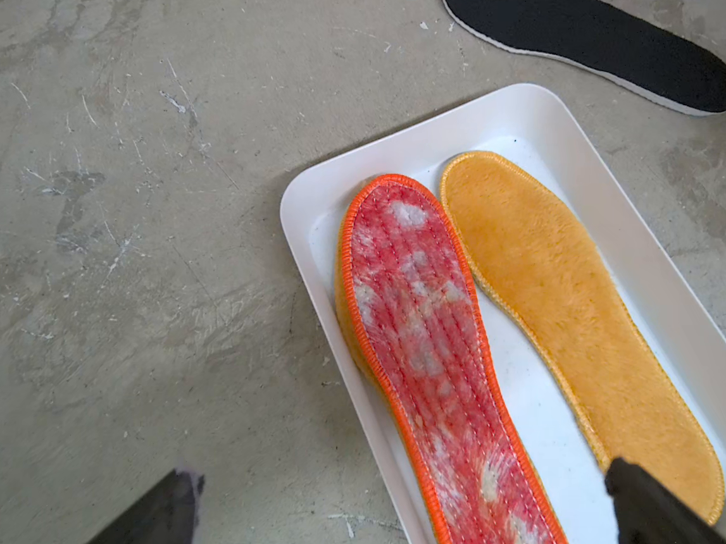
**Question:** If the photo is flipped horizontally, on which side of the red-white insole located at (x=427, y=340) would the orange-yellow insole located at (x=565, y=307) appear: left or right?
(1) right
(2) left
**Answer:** 2

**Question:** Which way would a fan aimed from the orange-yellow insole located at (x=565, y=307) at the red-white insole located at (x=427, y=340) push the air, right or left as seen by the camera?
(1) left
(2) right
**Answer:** 1

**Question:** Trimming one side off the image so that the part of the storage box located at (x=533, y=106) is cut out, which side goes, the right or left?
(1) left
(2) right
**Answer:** 2

